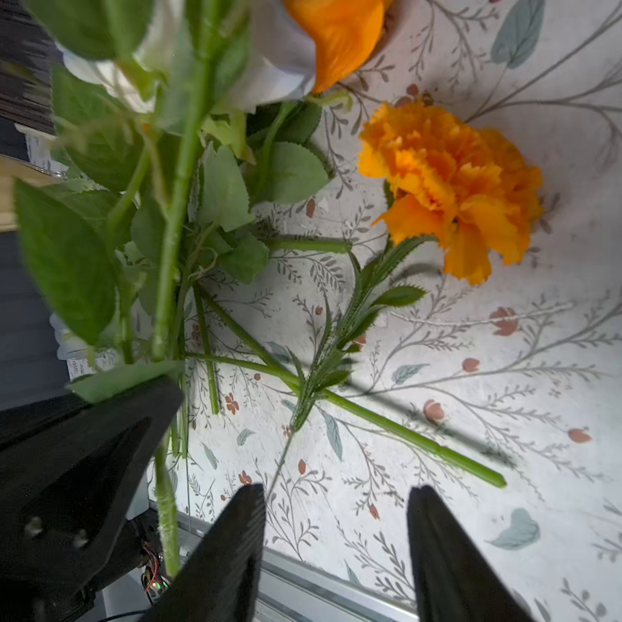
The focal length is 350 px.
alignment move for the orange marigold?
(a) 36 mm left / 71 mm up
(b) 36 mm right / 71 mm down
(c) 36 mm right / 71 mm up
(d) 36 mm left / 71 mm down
(c) 36 mm right / 71 mm up
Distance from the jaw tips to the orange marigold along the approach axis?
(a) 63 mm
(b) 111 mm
(a) 63 mm
